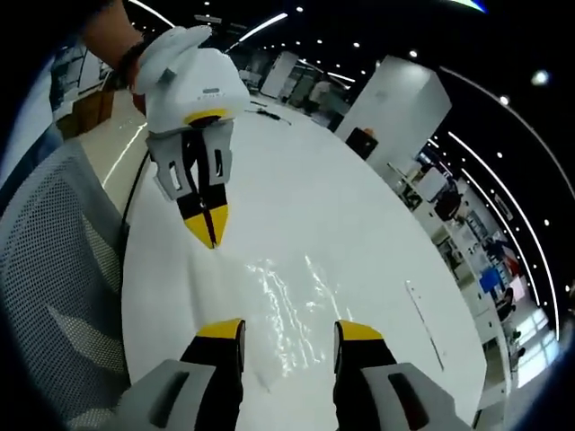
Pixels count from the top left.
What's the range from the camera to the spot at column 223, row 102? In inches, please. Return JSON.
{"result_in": 3.8}
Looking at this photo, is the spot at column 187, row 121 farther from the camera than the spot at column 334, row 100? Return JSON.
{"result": false}
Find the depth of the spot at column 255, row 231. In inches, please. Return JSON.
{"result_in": 12.6}
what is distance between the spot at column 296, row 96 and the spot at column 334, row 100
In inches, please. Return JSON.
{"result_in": 35.0}
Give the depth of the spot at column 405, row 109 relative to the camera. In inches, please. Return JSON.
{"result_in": 53.4}
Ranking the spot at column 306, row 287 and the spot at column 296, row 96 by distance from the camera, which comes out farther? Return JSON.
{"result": "spot at column 296, row 96"}
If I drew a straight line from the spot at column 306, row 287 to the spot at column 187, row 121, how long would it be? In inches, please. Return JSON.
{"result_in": 10.7}
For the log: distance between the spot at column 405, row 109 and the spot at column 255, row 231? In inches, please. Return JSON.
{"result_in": 78.3}
